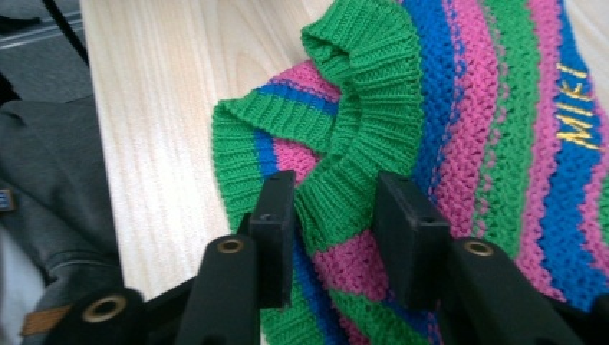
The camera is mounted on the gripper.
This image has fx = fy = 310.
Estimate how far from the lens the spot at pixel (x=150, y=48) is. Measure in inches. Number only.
5.9
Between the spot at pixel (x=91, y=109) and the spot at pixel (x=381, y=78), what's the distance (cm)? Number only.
24.4
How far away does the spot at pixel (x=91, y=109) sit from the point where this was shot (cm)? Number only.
25.0
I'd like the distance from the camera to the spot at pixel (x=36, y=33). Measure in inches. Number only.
39.6
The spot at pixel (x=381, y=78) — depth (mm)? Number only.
108
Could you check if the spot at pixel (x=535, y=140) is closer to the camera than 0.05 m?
no
